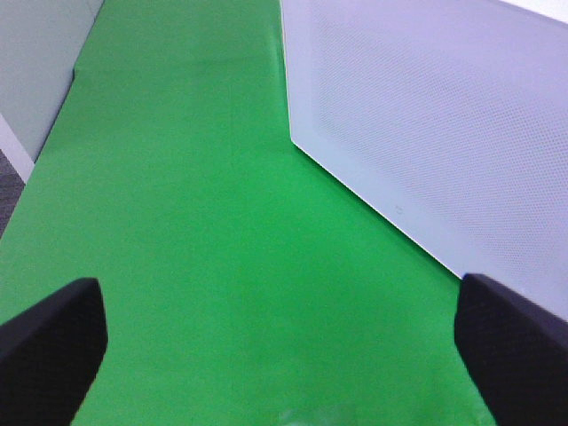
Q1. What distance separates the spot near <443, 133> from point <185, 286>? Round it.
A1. 11 inches.

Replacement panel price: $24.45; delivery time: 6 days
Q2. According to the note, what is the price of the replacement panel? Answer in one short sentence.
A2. The replacement panel costs $24.45.

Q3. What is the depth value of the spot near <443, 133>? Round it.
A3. 13 inches.

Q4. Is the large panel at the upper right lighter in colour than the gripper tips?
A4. Yes, it is lighter.

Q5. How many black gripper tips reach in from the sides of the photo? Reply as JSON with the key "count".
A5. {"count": 2}

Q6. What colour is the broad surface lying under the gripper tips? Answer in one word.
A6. Green

